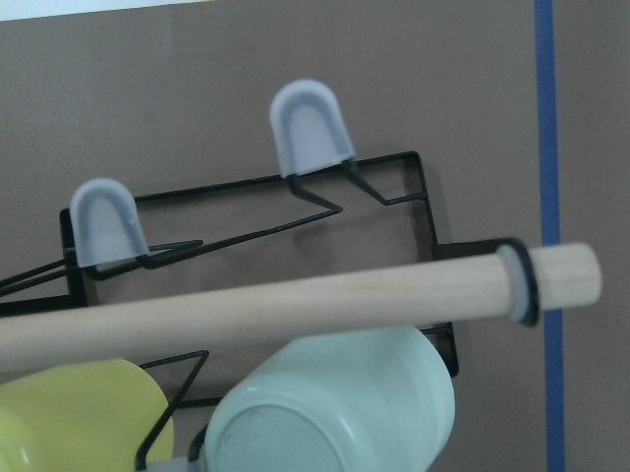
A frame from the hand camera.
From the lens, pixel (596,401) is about 261 millimetres away.
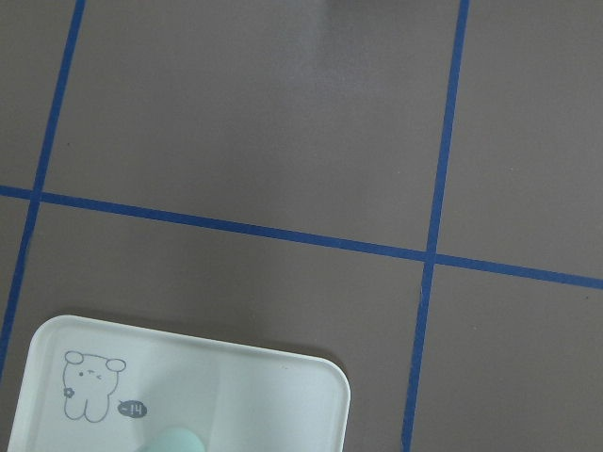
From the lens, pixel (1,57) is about 452 millimetres away.
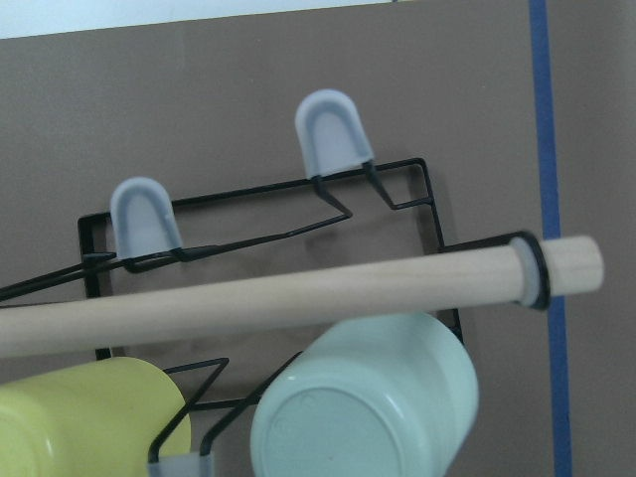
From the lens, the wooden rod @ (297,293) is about 120 millimetres away.
